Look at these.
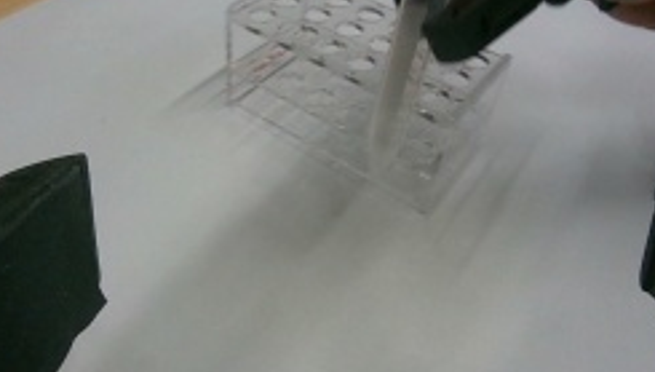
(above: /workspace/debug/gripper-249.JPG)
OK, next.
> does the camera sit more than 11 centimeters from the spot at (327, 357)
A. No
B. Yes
B. Yes
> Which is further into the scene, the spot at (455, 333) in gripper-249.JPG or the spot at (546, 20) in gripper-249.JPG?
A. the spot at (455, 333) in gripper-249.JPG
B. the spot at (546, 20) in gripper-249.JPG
B. the spot at (546, 20) in gripper-249.JPG
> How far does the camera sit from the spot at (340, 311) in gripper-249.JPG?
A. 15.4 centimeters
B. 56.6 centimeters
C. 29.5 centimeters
C. 29.5 centimeters
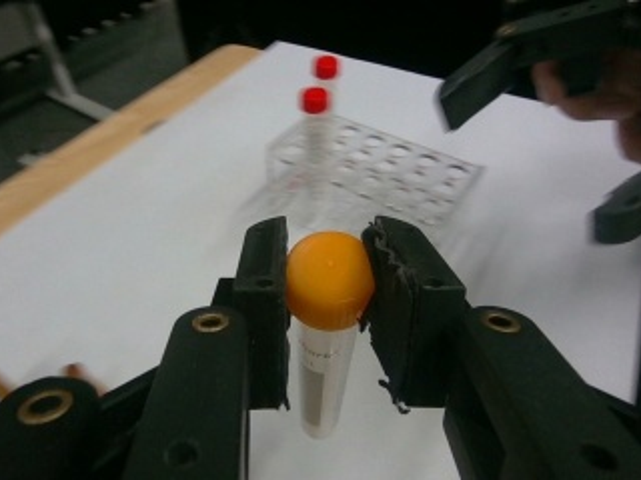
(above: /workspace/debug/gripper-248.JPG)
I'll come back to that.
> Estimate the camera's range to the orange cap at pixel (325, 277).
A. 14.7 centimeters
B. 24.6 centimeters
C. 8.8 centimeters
C. 8.8 centimeters
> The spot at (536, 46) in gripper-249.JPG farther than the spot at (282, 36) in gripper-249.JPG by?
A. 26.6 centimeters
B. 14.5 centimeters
B. 14.5 centimeters
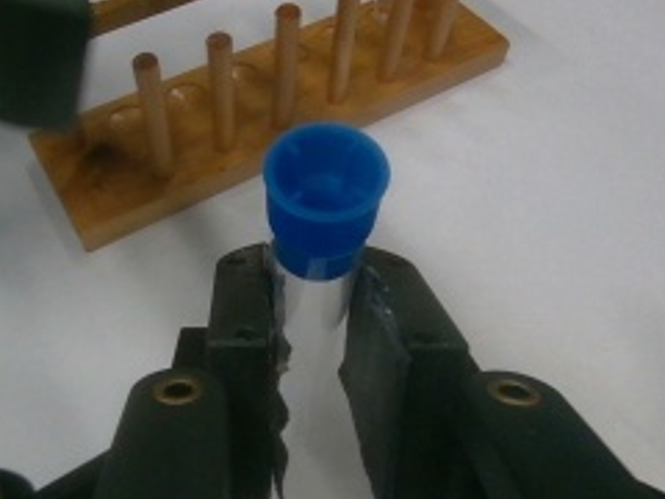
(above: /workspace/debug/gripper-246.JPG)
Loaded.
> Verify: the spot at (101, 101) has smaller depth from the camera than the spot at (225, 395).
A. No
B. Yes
A. No
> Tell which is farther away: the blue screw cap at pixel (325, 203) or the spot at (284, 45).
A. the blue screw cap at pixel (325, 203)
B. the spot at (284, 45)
B. the spot at (284, 45)
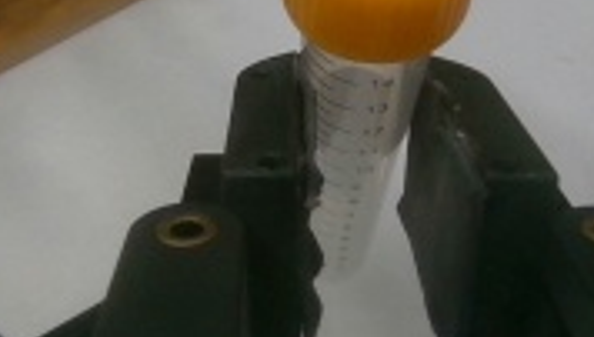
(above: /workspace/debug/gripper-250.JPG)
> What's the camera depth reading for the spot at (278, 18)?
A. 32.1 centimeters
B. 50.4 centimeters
A. 32.1 centimeters
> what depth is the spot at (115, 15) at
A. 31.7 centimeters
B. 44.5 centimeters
A. 31.7 centimeters
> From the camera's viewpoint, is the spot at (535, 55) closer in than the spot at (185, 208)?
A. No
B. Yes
A. No
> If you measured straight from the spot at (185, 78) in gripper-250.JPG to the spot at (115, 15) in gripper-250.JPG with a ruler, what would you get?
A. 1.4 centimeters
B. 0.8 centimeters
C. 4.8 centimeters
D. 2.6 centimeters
C. 4.8 centimeters
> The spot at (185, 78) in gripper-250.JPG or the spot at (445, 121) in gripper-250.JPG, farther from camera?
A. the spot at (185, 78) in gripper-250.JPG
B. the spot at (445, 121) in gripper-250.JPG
A. the spot at (185, 78) in gripper-250.JPG
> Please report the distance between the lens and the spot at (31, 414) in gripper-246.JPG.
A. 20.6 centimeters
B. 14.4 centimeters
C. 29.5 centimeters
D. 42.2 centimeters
A. 20.6 centimeters
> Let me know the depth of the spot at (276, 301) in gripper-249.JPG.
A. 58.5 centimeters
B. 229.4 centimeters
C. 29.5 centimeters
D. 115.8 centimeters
C. 29.5 centimeters
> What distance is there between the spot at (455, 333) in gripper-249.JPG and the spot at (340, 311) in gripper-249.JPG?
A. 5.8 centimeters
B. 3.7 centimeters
A. 5.8 centimeters
